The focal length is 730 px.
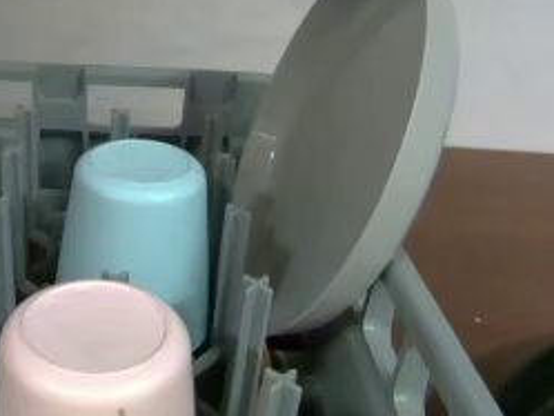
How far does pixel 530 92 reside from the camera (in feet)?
2.140

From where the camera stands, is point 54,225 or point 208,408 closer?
point 208,408

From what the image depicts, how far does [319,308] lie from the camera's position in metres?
0.283

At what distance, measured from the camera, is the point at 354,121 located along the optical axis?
35.5cm

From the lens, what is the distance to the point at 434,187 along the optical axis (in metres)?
0.587

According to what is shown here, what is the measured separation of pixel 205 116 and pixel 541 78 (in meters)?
0.321

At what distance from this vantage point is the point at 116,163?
0.302 m

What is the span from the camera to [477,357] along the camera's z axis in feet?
1.345

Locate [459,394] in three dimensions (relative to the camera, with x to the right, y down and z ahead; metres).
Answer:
(0.053, 0.056, 0.230)

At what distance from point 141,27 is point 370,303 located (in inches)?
14.39

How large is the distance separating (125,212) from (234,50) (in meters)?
0.340

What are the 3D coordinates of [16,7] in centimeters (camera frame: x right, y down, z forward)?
(-20.9, -16.3, 55.7)

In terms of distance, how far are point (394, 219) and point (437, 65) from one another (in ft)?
0.179

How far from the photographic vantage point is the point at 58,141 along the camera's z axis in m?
0.453

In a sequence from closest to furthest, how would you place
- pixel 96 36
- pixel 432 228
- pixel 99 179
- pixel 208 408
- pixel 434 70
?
1. pixel 434 70
2. pixel 99 179
3. pixel 208 408
4. pixel 432 228
5. pixel 96 36

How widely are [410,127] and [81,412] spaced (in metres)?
0.144

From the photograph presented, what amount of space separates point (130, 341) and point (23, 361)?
0.103 ft

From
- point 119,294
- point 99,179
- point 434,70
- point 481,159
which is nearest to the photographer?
point 119,294

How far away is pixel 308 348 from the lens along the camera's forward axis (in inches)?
14.12

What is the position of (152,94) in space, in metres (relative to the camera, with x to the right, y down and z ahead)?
(-0.079, -0.072, 0.452)

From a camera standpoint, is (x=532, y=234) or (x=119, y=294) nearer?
(x=119, y=294)

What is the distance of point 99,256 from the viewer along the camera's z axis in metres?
0.296

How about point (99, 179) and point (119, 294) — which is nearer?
point (119, 294)
